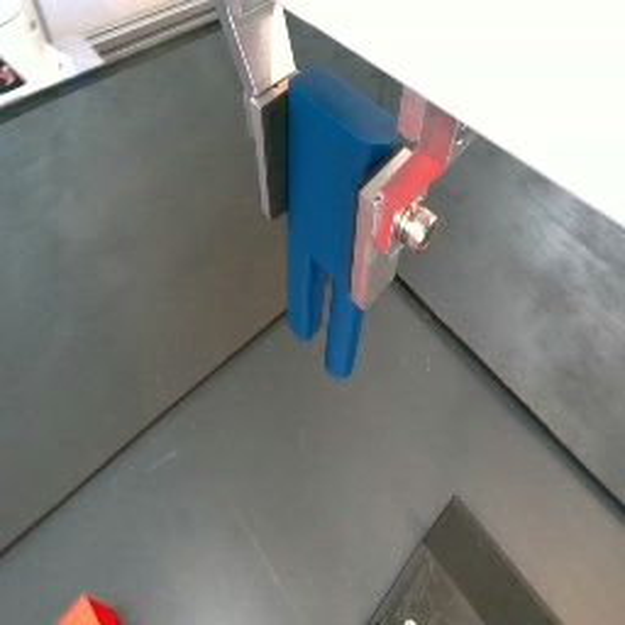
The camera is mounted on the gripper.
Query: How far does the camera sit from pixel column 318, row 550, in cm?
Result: That's 30.4 cm.
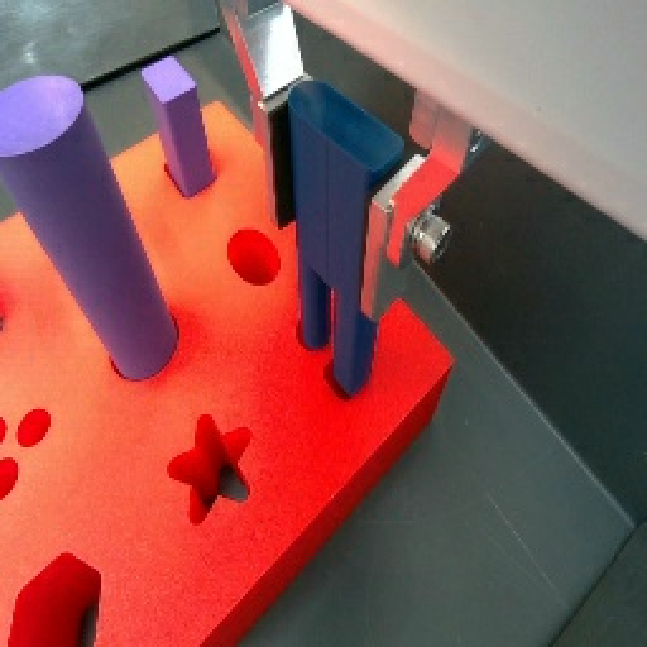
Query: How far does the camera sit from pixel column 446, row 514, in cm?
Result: That's 21.2 cm.
